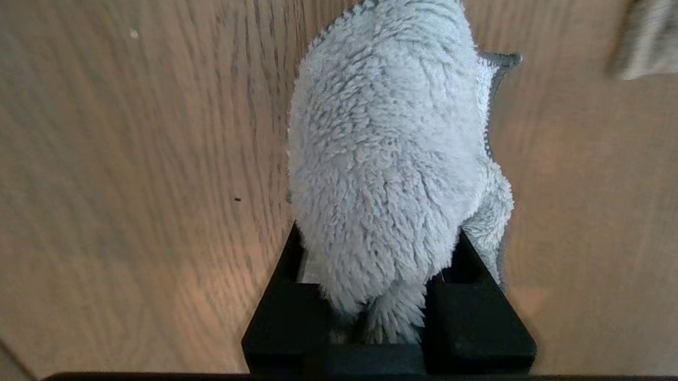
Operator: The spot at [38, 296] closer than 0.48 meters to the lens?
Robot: yes
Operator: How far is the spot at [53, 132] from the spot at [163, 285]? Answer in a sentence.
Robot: They're about 0.12 meters apart.
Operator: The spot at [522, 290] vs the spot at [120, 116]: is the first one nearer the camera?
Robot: no
